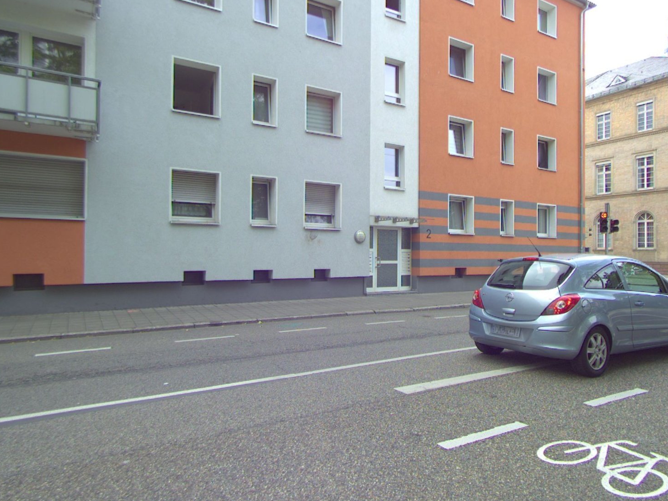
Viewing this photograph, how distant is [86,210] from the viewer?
10402 mm

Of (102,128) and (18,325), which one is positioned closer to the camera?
(18,325)

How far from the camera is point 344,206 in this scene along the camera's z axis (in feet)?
45.9

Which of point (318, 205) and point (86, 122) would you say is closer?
point (86, 122)

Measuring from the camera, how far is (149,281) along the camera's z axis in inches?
444

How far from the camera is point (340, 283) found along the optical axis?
14182 millimetres

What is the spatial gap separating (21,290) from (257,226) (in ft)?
18.4

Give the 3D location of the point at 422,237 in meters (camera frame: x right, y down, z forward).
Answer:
(3.08, -0.45, 15.60)

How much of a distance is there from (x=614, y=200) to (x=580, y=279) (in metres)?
35.3

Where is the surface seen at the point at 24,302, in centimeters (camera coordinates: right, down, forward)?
(-684, 110, 1000)

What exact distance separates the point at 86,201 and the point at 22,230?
1386mm

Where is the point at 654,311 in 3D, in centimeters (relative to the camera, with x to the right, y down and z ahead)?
(432, 79, 605)

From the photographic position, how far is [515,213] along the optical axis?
18044mm

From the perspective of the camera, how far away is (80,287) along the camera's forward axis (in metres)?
10.5

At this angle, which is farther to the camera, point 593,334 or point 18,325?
point 18,325

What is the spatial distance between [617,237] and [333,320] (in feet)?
110

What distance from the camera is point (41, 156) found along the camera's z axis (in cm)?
1023

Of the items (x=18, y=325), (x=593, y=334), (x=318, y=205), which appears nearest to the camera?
(x=593, y=334)

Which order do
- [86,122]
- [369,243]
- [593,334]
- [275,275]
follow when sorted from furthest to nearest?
[369,243], [275,275], [86,122], [593,334]

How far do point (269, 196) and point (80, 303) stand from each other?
544 centimetres

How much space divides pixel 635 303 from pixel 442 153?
10.9 metres

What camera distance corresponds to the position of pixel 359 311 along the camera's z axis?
11167 millimetres

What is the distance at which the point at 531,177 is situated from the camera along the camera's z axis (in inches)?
733
